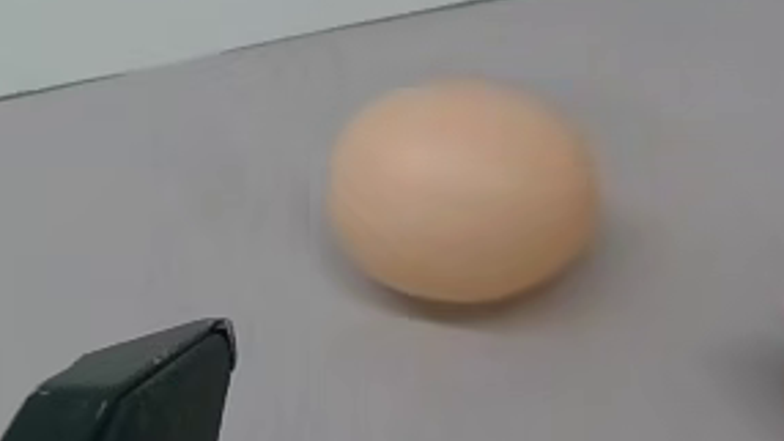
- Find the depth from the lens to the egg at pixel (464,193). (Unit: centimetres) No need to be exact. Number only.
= 19
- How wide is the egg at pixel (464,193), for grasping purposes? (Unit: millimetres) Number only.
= 50
